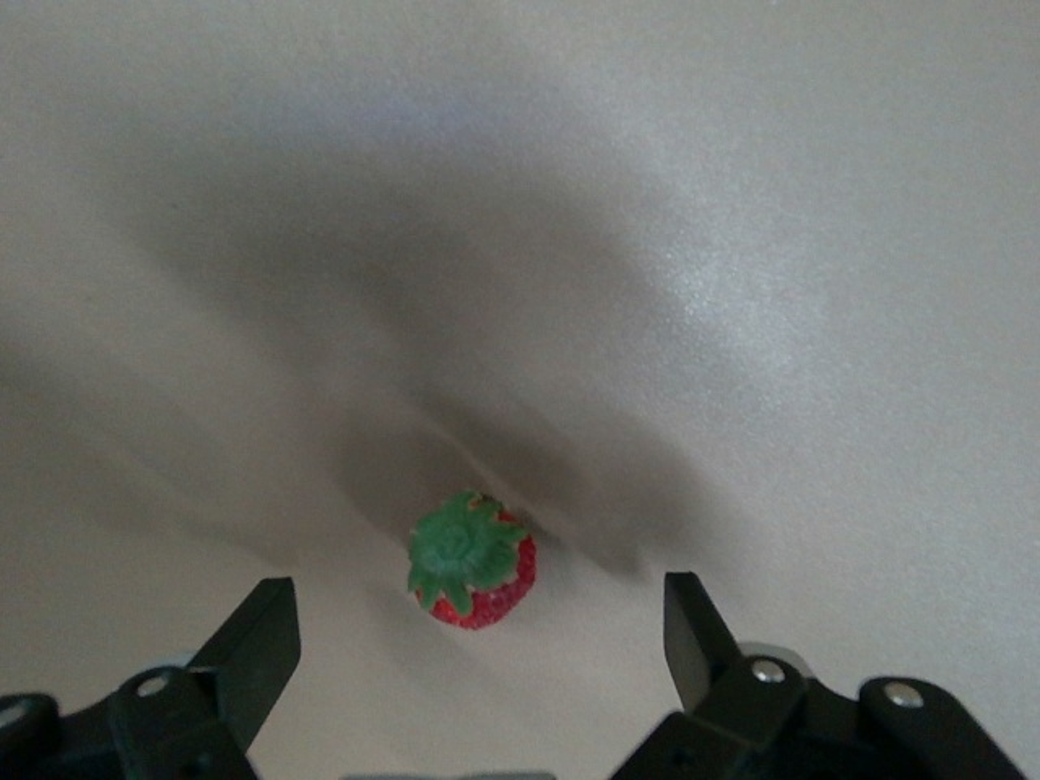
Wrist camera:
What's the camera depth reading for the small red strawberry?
~15.3 cm.

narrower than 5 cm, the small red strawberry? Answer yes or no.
Yes.

